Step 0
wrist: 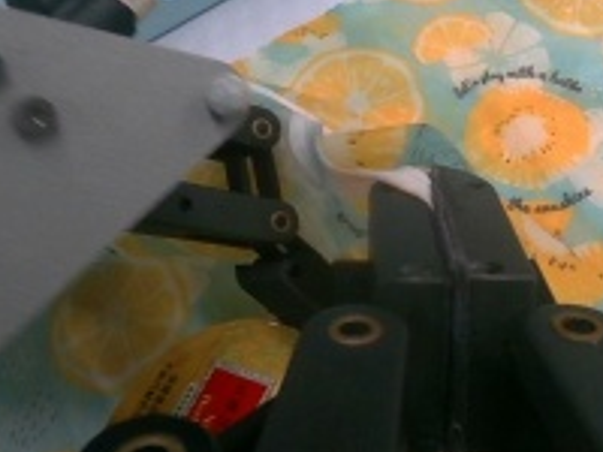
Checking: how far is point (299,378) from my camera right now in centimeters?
approximately 6.6 cm
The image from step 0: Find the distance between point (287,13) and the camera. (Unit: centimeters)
approximately 29.2 cm
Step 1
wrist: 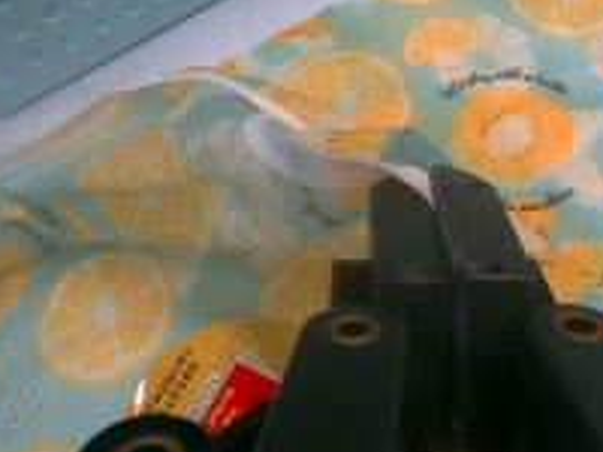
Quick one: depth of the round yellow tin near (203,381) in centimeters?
approximately 19.3 cm
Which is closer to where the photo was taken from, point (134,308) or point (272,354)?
point (272,354)
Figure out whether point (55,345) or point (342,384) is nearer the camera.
point (342,384)
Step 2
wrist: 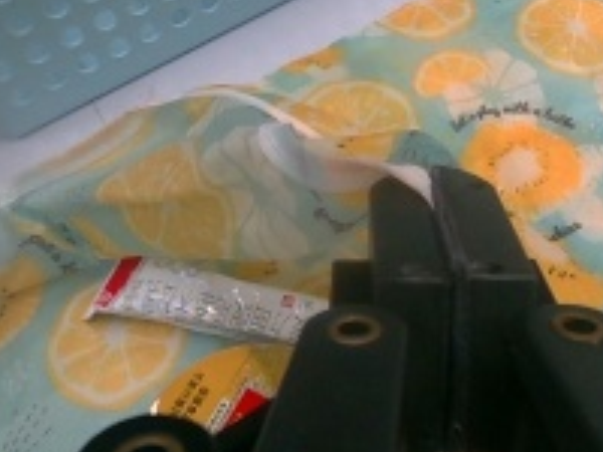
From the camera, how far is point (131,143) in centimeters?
approximately 20.7 cm
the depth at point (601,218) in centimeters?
approximately 22.9 cm
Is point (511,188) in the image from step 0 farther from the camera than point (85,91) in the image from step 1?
no
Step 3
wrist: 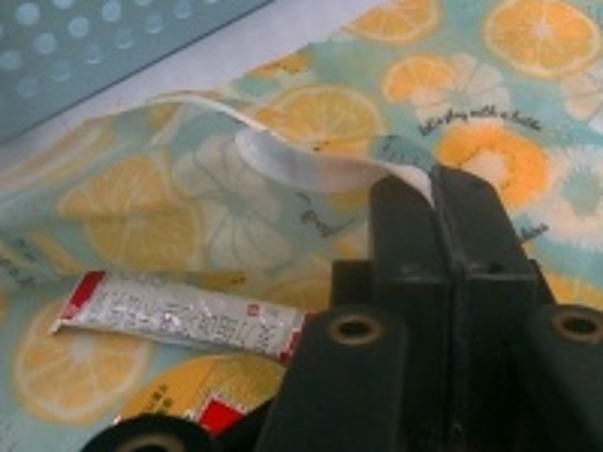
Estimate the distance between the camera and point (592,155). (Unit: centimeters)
approximately 24.3 cm
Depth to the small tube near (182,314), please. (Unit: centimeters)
approximately 21.7 cm
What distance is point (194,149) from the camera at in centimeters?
approximately 19.6 cm
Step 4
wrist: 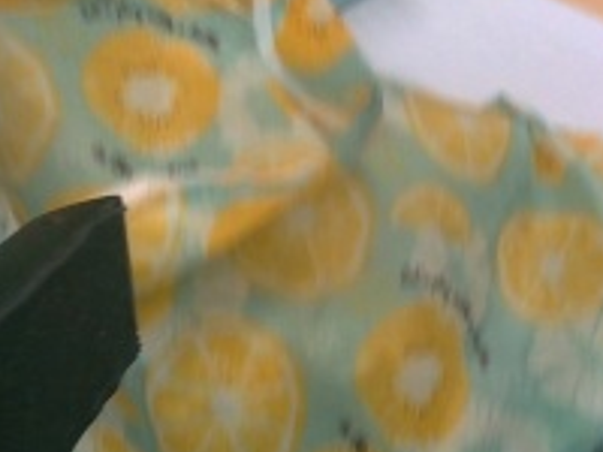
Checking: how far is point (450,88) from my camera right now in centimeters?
approximately 36.3 cm
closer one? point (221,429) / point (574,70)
point (221,429)
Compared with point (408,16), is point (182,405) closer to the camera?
yes
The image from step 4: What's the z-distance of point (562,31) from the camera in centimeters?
approximately 38.6 cm
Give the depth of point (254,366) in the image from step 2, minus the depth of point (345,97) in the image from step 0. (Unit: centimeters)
-5.7 cm
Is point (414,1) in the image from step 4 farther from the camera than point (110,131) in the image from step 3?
yes
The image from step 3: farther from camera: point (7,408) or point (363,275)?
point (7,408)
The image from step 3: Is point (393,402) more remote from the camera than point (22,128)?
no
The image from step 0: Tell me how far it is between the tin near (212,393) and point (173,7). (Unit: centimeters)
approximately 17.9 cm
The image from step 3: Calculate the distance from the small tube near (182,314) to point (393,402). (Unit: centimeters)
approximately 16.2 cm
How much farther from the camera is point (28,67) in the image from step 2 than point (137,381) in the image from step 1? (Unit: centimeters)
4.8 cm
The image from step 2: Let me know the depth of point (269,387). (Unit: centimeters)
approximately 19.5 cm
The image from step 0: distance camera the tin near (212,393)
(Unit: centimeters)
approximately 17.7 cm
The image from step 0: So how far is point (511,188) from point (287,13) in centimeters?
approximately 13.1 cm
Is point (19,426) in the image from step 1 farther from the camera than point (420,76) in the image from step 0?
no
